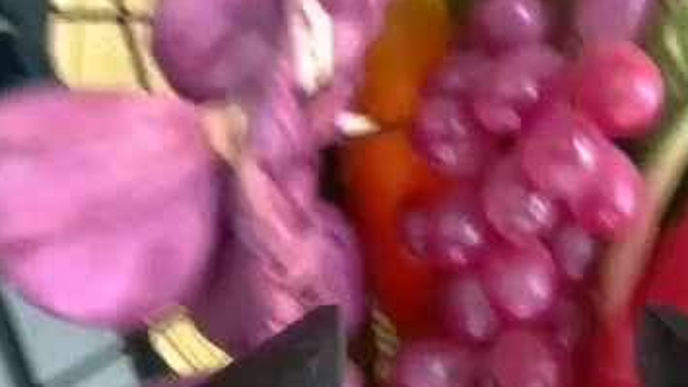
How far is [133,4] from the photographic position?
0.267 meters

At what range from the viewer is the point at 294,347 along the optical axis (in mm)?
86

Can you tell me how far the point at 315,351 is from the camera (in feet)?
0.280

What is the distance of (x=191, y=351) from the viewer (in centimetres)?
29.7
